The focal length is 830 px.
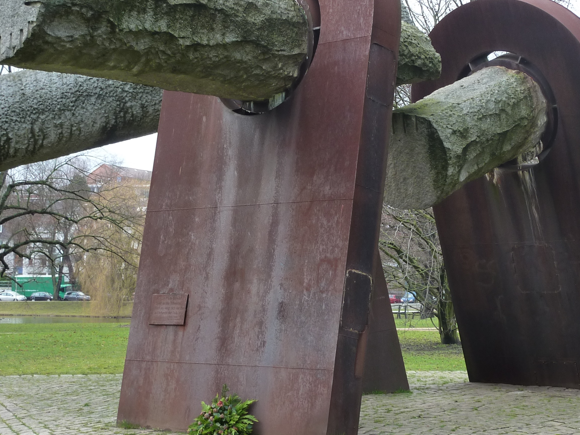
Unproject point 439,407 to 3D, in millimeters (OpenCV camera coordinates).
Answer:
(1769, 2242, 9688)

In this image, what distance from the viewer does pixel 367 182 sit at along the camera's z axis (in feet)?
23.5

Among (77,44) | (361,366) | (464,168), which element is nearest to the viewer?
(77,44)

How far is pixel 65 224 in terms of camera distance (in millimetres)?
41516

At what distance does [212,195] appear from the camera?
26.7ft

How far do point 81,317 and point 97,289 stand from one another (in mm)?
2568

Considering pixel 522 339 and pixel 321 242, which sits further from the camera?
pixel 522 339

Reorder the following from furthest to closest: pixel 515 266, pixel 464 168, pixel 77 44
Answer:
1. pixel 515 266
2. pixel 464 168
3. pixel 77 44

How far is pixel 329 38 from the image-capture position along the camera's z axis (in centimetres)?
746

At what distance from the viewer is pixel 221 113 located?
27.0 ft

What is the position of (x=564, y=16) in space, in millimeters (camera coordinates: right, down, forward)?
(3375, -2469, 10035)

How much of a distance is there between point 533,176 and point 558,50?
1.62 meters

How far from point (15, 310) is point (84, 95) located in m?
44.7

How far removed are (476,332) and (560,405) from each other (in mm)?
2233

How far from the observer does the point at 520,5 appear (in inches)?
399

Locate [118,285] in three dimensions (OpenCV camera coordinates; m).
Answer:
(-7.47, 2.97, 36.48)

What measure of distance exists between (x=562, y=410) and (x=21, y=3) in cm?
707

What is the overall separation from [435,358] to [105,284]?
71.9 ft

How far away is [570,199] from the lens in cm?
1019

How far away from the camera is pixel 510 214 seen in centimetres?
1085

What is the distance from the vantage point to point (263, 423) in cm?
721

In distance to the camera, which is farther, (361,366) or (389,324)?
(389,324)

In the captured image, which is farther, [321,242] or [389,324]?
[389,324]
